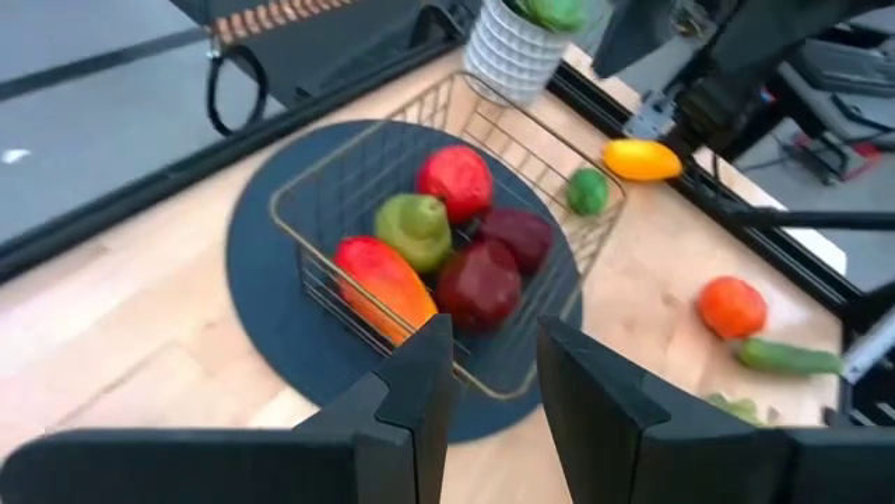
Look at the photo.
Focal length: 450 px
Prompt: Would the green pear seen at (x=411, y=214) go between two walls 180 mm apart? Answer yes or no.
Response: yes

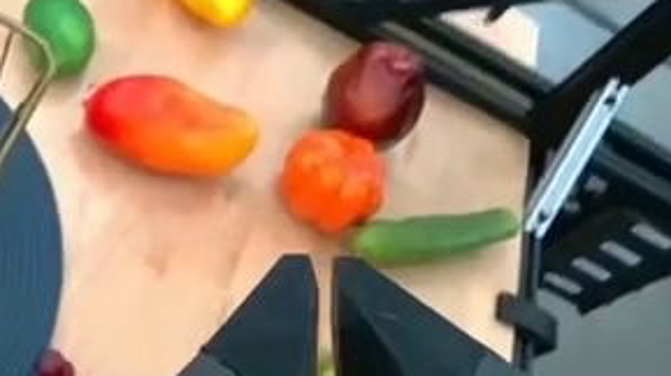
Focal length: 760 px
Prompt: Would the dark red apple seen at (x=377, y=82) go between two walls 38 mm apart? Answer yes or no.
Response: no

